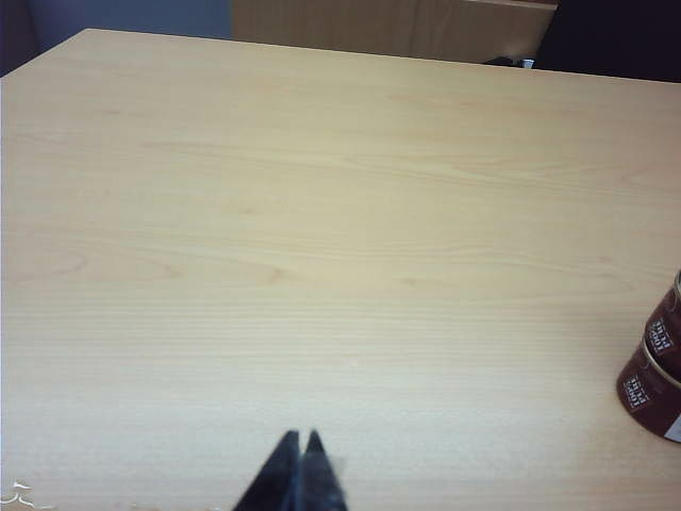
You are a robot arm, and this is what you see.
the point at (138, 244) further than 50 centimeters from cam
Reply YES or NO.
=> NO.
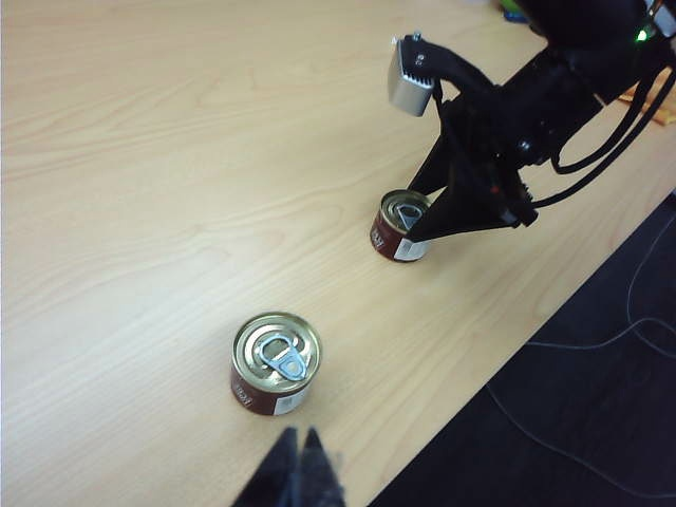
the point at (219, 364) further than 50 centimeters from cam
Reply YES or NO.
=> NO.
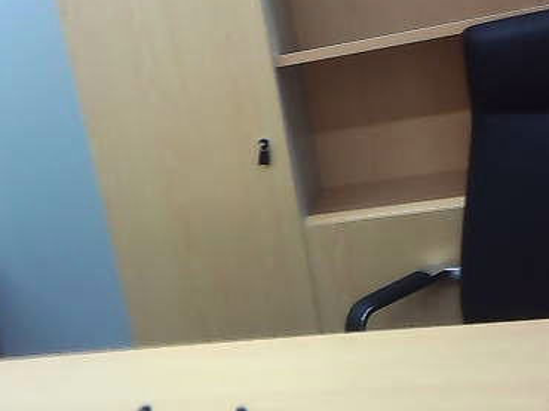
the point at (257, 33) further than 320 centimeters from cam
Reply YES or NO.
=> NO.
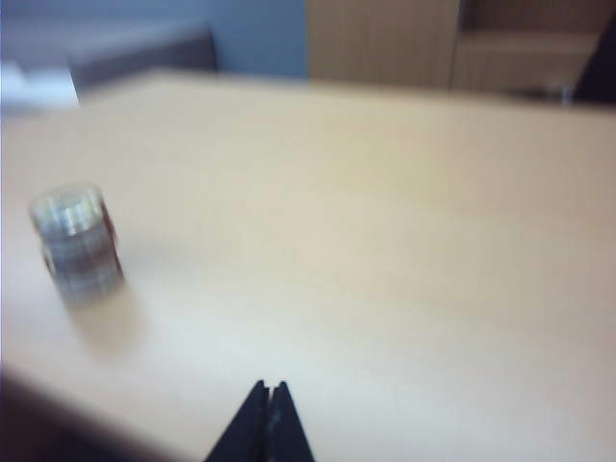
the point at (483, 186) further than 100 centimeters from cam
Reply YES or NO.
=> NO.
